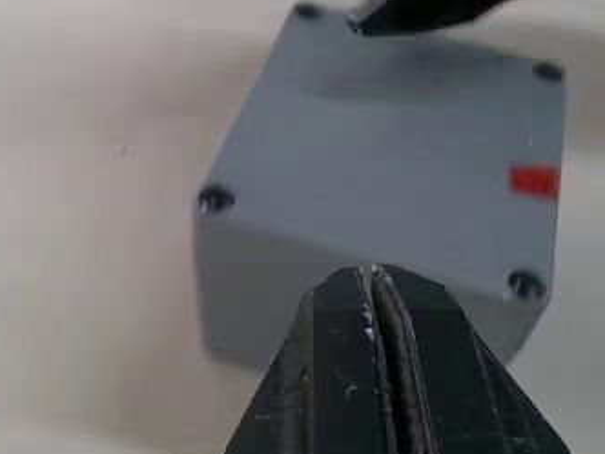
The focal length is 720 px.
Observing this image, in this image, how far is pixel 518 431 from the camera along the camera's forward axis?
0.215 ft

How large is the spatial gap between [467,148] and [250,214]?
50mm

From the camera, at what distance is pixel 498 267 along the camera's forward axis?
0.135 meters

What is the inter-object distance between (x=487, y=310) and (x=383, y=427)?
0.075 m

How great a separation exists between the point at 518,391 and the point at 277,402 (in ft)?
0.077

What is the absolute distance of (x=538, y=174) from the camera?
5.94 inches

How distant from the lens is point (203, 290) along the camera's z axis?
0.517 ft

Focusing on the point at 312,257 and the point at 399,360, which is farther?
the point at 312,257

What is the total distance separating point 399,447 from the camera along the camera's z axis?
65 millimetres

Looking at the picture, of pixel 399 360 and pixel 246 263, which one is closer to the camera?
pixel 399 360

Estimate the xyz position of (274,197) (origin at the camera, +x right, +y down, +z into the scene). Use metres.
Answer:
(-0.005, -0.006, 0.140)

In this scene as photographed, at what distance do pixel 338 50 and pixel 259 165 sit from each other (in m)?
0.041

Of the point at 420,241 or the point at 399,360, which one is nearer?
the point at 399,360

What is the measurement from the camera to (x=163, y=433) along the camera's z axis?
16.8cm

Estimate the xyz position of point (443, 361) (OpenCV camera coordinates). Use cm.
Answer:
(1.4, 1.3, 7.0)

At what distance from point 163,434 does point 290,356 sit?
10.3 cm

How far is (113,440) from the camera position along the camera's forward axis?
166 millimetres

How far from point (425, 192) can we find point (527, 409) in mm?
80

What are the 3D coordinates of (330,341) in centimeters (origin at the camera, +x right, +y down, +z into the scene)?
(0.3, 1.2, 7.3)

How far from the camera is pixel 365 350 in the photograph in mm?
72

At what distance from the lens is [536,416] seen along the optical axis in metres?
0.067
